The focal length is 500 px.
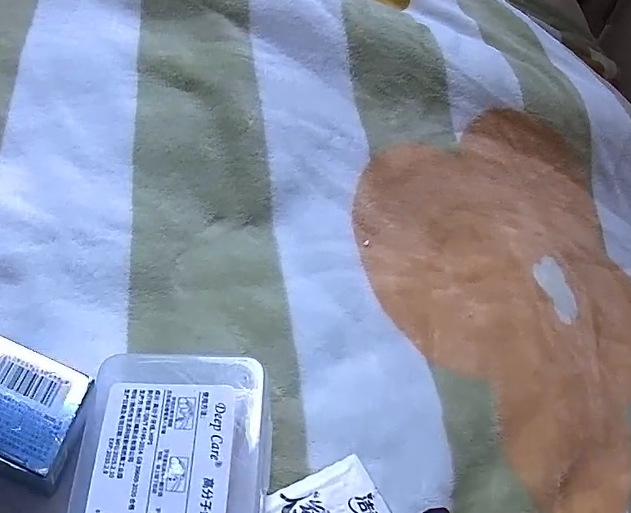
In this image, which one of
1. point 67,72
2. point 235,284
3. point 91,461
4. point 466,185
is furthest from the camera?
point 466,185

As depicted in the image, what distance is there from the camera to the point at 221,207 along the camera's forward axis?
23.8 cm

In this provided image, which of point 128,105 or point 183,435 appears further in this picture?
point 128,105

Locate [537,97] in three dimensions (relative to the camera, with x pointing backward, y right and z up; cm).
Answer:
(-35.1, 17.6, 12.9)

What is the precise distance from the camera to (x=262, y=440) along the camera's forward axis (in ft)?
0.474

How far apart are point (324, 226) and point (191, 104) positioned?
0.097m

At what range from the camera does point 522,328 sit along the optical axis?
258mm

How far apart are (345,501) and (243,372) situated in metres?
0.058

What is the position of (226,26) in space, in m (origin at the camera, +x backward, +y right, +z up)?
(-0.296, -0.048, 0.150)

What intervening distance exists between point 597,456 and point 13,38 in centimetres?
40.9

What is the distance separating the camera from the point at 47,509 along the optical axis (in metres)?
0.130

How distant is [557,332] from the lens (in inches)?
10.55

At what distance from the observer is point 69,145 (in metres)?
0.220

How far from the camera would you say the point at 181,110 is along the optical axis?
0.255 meters

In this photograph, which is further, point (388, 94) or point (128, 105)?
point (388, 94)

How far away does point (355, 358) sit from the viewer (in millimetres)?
214

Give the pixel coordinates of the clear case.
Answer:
[167, 497]

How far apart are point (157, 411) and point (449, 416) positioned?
133 mm
